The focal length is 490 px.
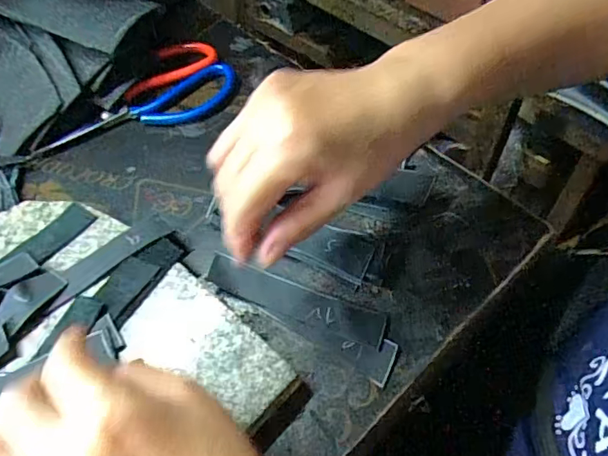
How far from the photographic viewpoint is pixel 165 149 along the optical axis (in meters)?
0.424

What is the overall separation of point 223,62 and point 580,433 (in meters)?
0.419

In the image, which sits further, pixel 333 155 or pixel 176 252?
pixel 176 252

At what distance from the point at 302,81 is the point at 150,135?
0.236 metres

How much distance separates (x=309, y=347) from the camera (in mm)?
307

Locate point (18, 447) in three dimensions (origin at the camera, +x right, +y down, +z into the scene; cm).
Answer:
(-12.0, 9.2, 20.3)

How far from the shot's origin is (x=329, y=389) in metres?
0.292

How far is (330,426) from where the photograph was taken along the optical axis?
0.281m

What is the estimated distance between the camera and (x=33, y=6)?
1.362ft

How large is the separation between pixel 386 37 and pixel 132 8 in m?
0.732

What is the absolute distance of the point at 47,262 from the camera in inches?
13.48

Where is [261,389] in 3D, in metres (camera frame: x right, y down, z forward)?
(-0.024, 0.093, 0.278)

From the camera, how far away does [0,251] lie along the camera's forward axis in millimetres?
356

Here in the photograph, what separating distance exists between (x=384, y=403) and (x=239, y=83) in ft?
1.025

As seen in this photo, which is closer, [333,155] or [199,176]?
[333,155]

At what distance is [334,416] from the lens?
283mm

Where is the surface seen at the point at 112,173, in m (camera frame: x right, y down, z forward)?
(-0.164, -0.047, 0.415)

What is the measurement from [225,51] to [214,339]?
1.014 ft

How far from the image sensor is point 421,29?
3.169 ft

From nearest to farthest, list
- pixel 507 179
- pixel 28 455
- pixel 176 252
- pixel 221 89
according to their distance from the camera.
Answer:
pixel 28 455
pixel 176 252
pixel 221 89
pixel 507 179

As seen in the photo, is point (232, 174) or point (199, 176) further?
point (199, 176)

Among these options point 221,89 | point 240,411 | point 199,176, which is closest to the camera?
point 240,411

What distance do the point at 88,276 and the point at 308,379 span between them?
6.46 inches
